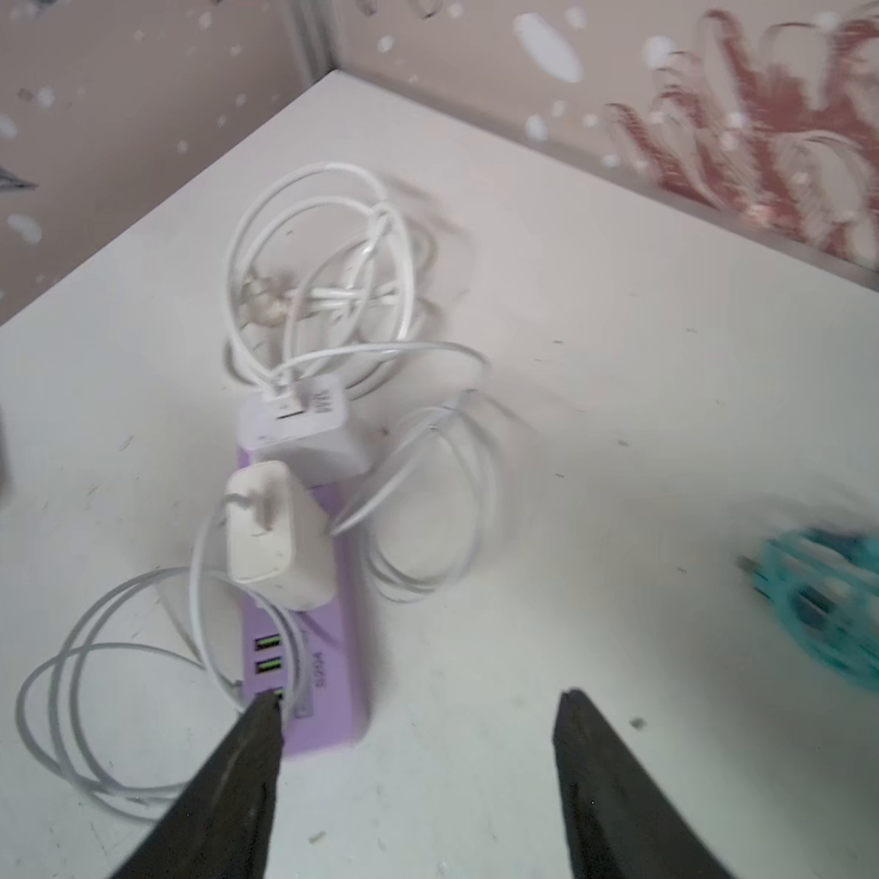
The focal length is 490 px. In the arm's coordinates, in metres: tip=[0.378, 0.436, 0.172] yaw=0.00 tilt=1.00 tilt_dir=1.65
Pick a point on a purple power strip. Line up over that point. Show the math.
Purple power strip: at (328, 718)
Where the gripper would land: (462, 735)
Error right in the image ≈ -0.057 m
Error up in the image ≈ 0.005 m
Image right, in the arm's axes = (cos(yaw), sin(yaw)) = (cos(0.00), sin(0.00)) = (1.000, 0.000)
Image up, in the arm's axes = (-sin(yaw), cos(yaw)) = (0.000, 1.000)
Move = error right × image right + error up × image up = -0.057 × (1.000, 0.000) + 0.005 × (0.000, 1.000) = (-0.057, 0.005) m
Goal = tip + move = (0.378, 0.436) + (-0.057, 0.005) = (0.321, 0.441) m
Length of the move = √((-0.057)² + 0.005²) = 0.057 m
Already lined up (within 0.02 m)? 0.057 ≥ 0.02, so no
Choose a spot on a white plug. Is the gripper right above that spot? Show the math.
White plug: at (279, 541)
Where the gripper would land: (462, 735)
Error right in the image ≈ -0.065 m
Error up in the image ≈ 0.059 m
Image right, in the arm's axes = (cos(yaw), sin(yaw)) = (cos(0.00), sin(0.00)) = (1.000, 0.000)
Image up, in the arm's axes = (-sin(yaw), cos(yaw)) = (0.000, 1.000)
Move = error right × image right + error up × image up = -0.065 × (1.000, 0.000) + 0.059 × (0.000, 1.000) = (-0.065, 0.059) m
Goal = tip + move = (0.378, 0.436) + (-0.065, 0.059) = (0.313, 0.495) m
Length of the move = √((-0.065)² + 0.059²) = 0.088 m
Lined up (within 0.02 m)? 0.088 ≥ 0.02, so no
